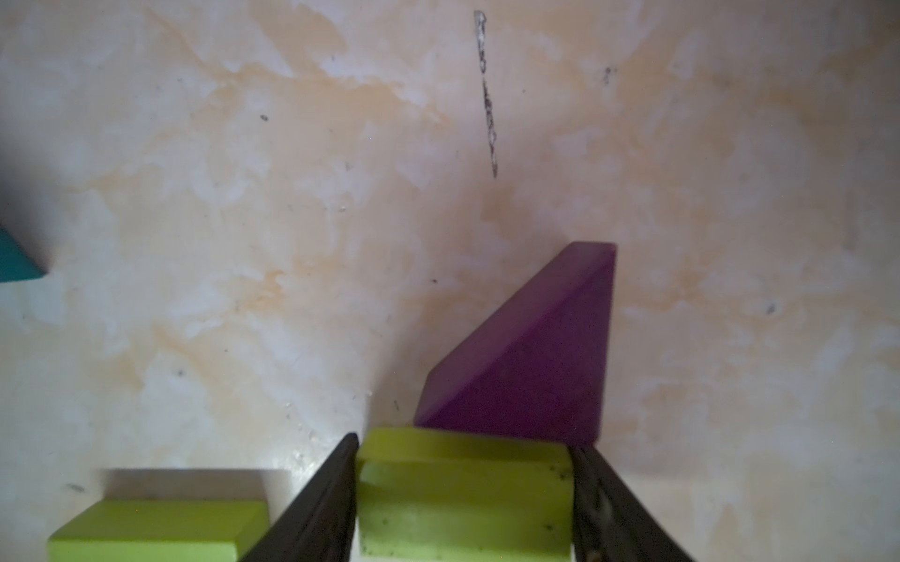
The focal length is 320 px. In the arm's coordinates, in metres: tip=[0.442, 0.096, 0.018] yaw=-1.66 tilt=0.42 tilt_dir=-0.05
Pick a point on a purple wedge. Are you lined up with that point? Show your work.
Purple wedge: at (531, 360)
Spot straight below the gripper: (454, 456)
Gap right in the picture: about 0.017 m
Gap up in the picture: about 0.035 m
Picture right, in the arm's axes = (cos(yaw), sin(yaw)) = (cos(-1.66), sin(-1.66)) = (-0.089, -0.996)
Picture up, in the arm's axes = (-sin(yaw), cos(yaw)) = (0.996, -0.089)
Move = gap right * picture right + gap up * picture up = 0.017 * (-0.089, -0.996) + 0.035 * (0.996, -0.089) = (0.033, -0.020) m
Goal = tip + move = (0.442, 0.096) + (0.033, -0.020) = (0.475, 0.076) m
Length of the move = sqrt(0.033^2 + (-0.020)^2) = 0.039 m
Lined up (within 0.02 m)? 0.039 >= 0.02, so no
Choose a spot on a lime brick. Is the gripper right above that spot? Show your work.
Lime brick: at (463, 500)
Spot straight below the gripper: (454, 456)
Gap right in the picture: about 0.003 m
Gap up in the picture: about -0.006 m
Picture right, in the arm's axes = (cos(yaw), sin(yaw)) = (cos(-1.66), sin(-1.66)) = (-0.089, -0.996)
Picture up, in the arm's axes = (-sin(yaw), cos(yaw)) = (0.996, -0.089)
Move = gap right * picture right + gap up * picture up = 0.003 * (-0.089, -0.996) + (-0.006) * (0.996, -0.089) = (-0.006, -0.002) m
Goal = tip + move = (0.442, 0.096) + (-0.006, -0.002) = (0.436, 0.094) m
Length of the move = sqrt((-0.006)^2 + (-0.002)^2) = 0.006 m
Lined up (within 0.02 m)? 0.006 < 0.02, so yes
